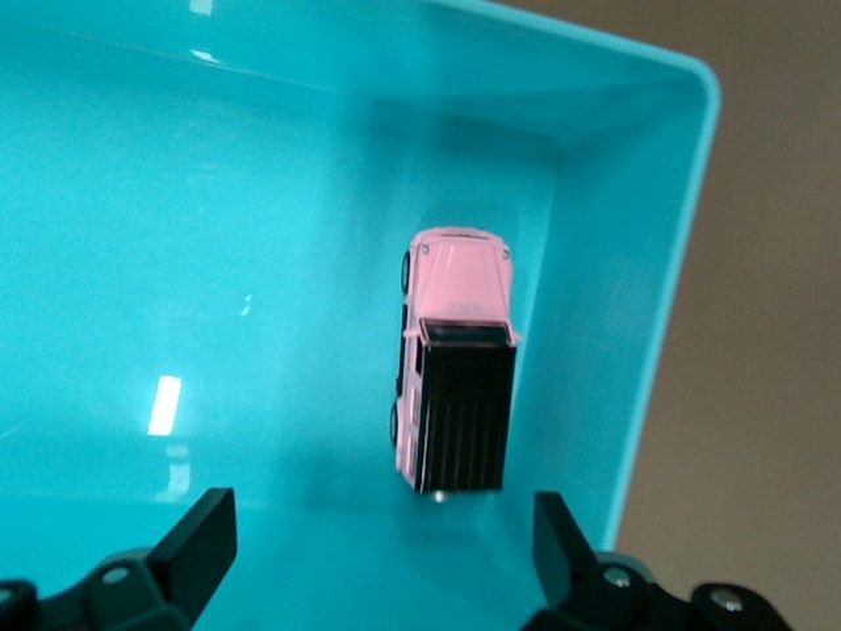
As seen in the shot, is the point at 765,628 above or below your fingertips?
The point at 765,628 appears below the fingertips in the shot.

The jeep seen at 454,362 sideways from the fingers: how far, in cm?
Estimate: 2.5cm to the right.

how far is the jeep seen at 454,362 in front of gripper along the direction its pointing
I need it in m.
Roughly 0.075m.

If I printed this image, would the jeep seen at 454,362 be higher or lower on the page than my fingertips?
The jeep seen at 454,362 is higher in the image.

